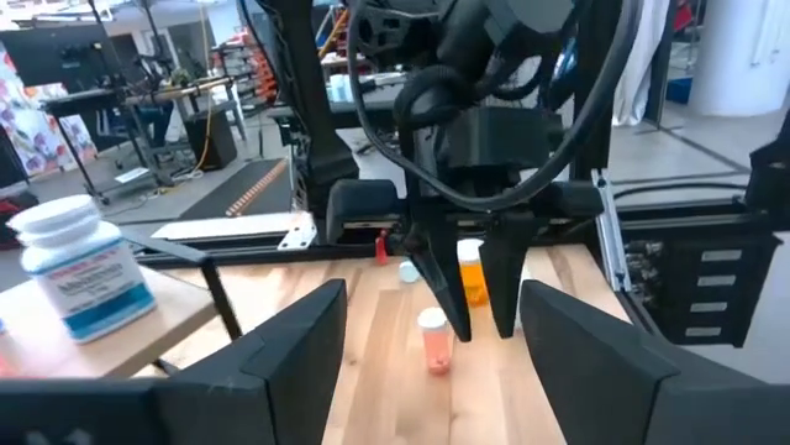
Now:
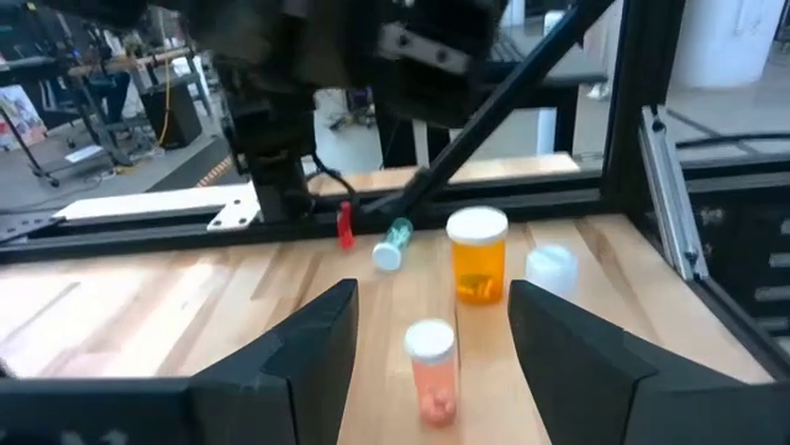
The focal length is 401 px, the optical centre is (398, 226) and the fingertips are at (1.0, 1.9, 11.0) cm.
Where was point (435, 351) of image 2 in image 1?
[435, 326]
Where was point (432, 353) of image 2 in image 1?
[434, 327]
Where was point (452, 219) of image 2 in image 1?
[459, 244]
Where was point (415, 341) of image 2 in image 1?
[424, 321]
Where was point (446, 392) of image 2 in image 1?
[443, 355]
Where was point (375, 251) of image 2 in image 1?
[401, 268]
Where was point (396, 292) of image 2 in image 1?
[415, 297]
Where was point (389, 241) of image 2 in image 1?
[411, 260]
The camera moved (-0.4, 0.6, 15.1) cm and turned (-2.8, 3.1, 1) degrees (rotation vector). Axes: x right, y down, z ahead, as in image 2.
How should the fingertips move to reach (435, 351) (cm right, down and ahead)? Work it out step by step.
Same point in image 1: (435, 326)
Lens distortion: small
Without the rotation = (435, 326) rotated by (2.8, -3.1, -1) degrees = (414, 305)
Disparity in y = 305 − 351 = -46 px
Pixels from centre = 305 − 226 = 79 px
Depth = (focal length × move down − pixels from centre × move ahead) ÷ disparity = (401 × 0.6 − 79 × 15.1) ÷ (-46) = (240.6 − 1192.9) ÷ (-46) = -952.3 ÷ (-46) = 20.7 cm
Right of the camera = (x − centre x) × depth ÷ focal length = (435 − 398) × 20.7 ÷ 401 = 1.9 cm
Down from the camera = (y − centre y) × depth ÷ focal length = (351 − 226) × 20.7 ÷ 401 = 6.5 cm
From the fingertips = (right, down, depth) − fingertips = (1.9, 6.5, 20.7) − (1.0, 1.9, 11.0) = (0.9, 4.6, 9.7) cm
Between the fingers? no
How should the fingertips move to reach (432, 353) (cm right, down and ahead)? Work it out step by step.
Same point in image 1: (434, 327)
Lens distortion: small
Without the rotation = (434, 327) rotated by (2.8, -3.1, -1) degrees = (413, 306)
Disparity in y = 306 − 353 = -47 px
Pixels from centre = 306 − 226 = 80 px
Depth = (focal length × move down − pixels from centre × move ahead) ÷ disparity = (401 × 0.6 − 80 × 15.1) ÷ (-47) = (240.6 − 1208) ÷ (-47) = -967.4 ÷ (-47) = 20.6 cm
Right of the camera = (x − centre x) × depth ÷ focal length = (432 − 398) × 20.6 ÷ 401 = 1.7 cm
Down from the camera = (y − centre y) × depth ÷ focal length = (353 − 226) × 20.6 ÷ 401 = 6.5 cm
From the fingertips = (right, down, depth) − fingertips = (1.7, 6.5, 20.6) − (1.0, 1.9, 11.0) = (0.7, 4.6, 9.6) cm
Between the fingers? no
